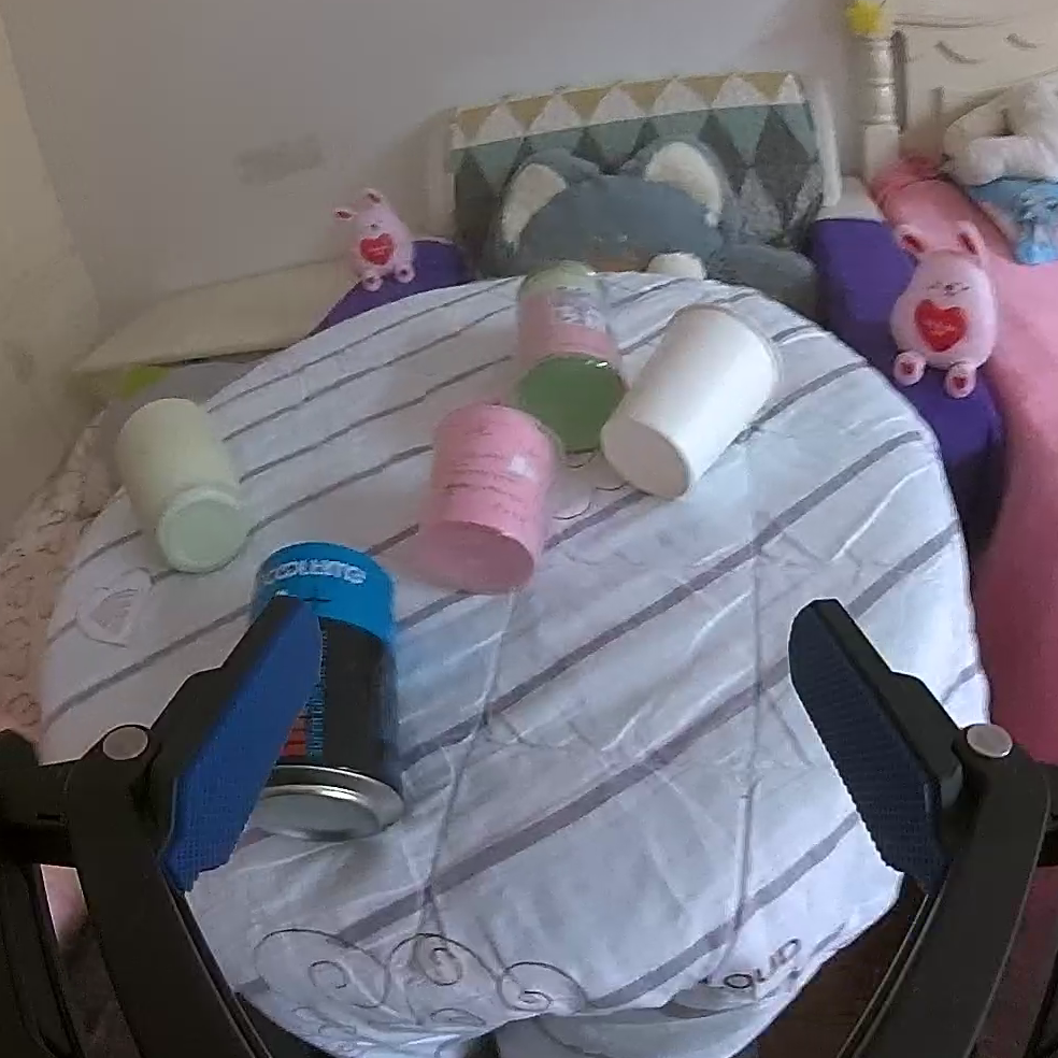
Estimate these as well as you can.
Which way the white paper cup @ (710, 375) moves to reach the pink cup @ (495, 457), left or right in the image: left.
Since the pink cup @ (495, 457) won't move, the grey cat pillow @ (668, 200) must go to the left in the image to meet it.
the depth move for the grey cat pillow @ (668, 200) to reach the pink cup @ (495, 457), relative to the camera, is closer
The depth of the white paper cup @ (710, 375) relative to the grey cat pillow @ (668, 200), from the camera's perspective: closer.
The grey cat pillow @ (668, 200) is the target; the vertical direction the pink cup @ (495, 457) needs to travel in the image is up.
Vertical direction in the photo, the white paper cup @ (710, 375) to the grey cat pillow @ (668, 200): up.
